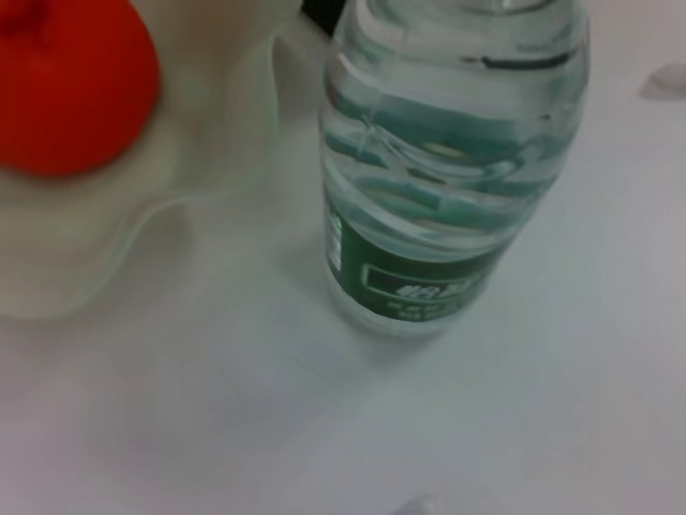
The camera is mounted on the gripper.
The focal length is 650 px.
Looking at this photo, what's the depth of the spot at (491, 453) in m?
0.230 m.
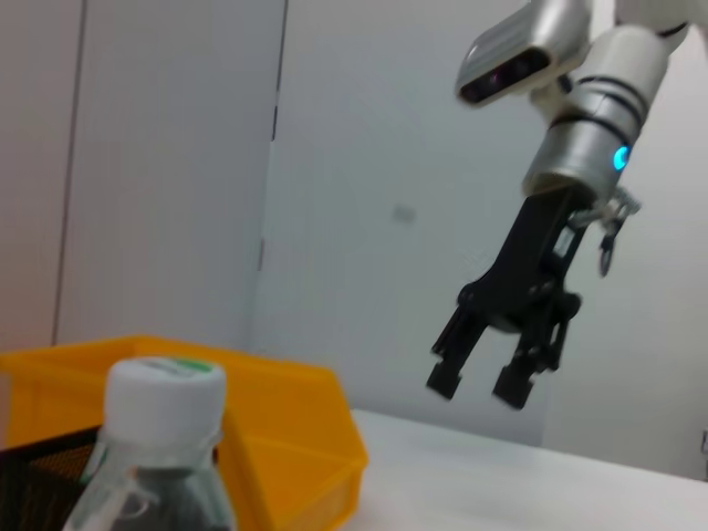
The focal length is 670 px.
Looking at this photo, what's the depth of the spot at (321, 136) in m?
0.903 m.
